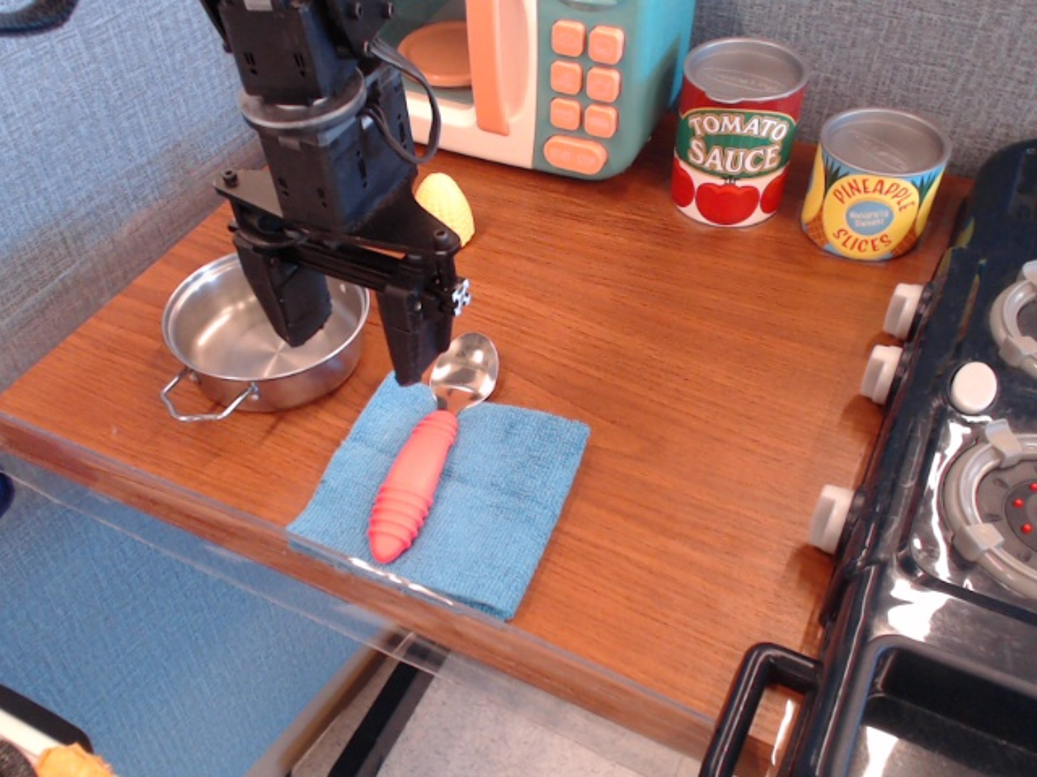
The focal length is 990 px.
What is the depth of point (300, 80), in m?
0.299
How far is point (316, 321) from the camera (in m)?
0.401
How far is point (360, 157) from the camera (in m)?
0.328
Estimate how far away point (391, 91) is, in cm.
33.1
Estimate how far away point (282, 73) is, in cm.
29.9
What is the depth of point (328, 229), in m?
0.335
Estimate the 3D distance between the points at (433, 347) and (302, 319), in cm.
5.9
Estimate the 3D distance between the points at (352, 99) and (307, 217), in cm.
4.8
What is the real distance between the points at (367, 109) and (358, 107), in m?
0.012
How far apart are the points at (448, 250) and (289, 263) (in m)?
0.083
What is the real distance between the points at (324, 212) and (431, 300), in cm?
4.6
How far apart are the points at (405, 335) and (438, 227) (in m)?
0.041
